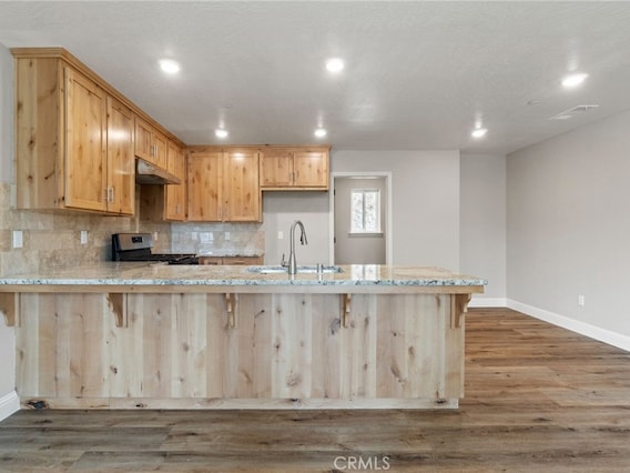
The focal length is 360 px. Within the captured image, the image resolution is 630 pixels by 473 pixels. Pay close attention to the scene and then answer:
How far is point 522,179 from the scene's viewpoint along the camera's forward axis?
213 inches

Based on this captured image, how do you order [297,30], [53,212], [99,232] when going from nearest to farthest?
[297,30], [53,212], [99,232]

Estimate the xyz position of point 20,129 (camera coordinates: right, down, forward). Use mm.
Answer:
(-1980, -719, 2313)

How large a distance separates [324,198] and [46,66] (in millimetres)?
3588

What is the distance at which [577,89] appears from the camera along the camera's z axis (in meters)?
3.13

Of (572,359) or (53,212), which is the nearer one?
(53,212)

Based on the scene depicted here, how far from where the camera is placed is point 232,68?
2.60 meters

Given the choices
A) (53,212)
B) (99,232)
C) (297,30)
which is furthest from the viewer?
(99,232)

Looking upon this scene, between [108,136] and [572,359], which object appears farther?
[572,359]

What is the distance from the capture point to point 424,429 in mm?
2219

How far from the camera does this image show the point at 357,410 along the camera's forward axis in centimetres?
243

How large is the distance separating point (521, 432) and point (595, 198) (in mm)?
3167

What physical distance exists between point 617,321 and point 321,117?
12.5ft

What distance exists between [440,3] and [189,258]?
11.5 ft

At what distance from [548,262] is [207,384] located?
466 centimetres

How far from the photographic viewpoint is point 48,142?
233 centimetres

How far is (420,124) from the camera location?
4.04 meters

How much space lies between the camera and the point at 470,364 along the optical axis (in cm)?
332

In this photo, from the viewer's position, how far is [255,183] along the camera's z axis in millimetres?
4893

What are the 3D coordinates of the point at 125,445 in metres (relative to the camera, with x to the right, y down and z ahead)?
(-1.08, 1.19, 1.99)

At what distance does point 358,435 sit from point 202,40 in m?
2.61

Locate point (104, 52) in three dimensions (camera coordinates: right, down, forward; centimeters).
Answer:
(-142, -124, 235)
